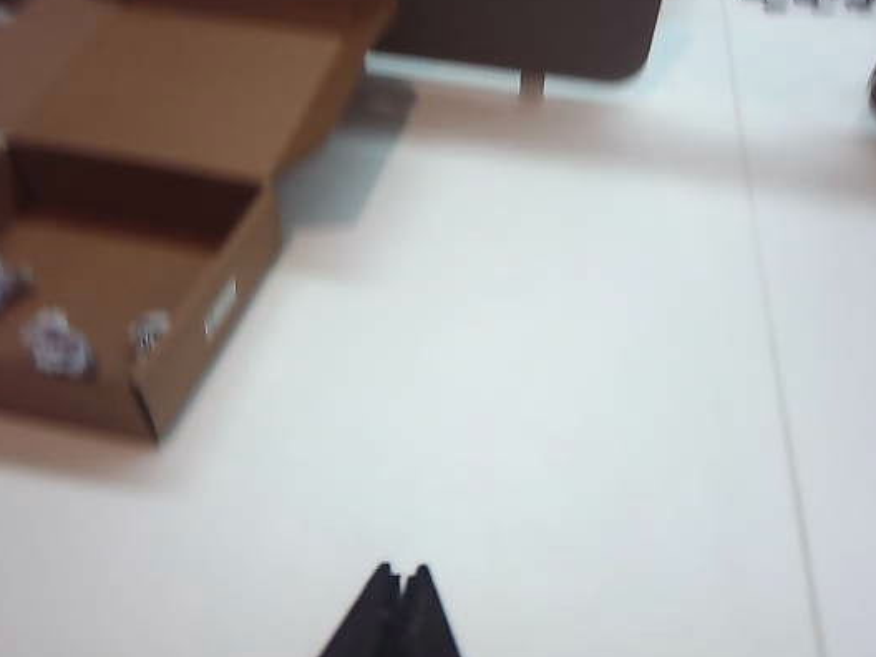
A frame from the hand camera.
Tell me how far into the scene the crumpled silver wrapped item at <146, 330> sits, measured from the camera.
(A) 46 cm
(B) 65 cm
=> A
